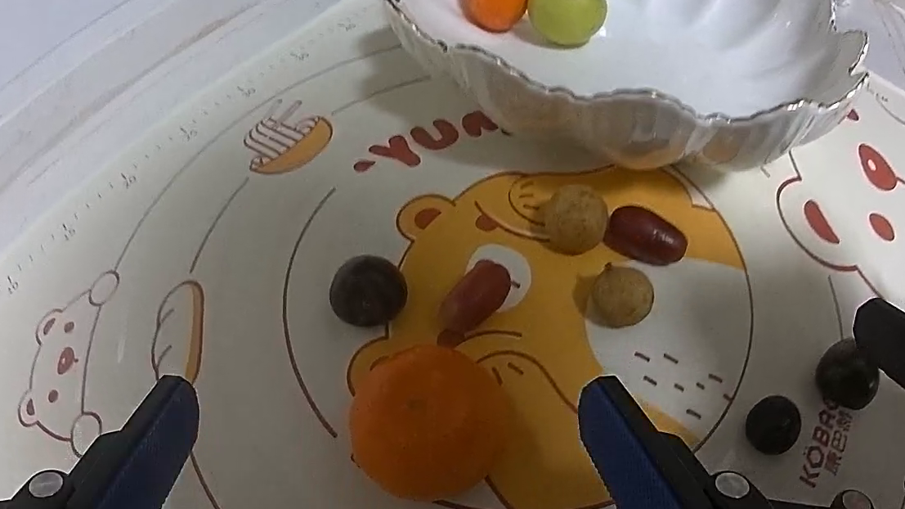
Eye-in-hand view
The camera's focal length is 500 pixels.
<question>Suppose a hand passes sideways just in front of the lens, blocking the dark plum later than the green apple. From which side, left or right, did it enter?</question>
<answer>Right.</answer>
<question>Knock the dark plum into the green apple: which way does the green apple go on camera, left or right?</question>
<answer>Right.</answer>
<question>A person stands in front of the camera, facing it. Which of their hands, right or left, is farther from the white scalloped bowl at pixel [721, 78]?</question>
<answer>Right.</answer>
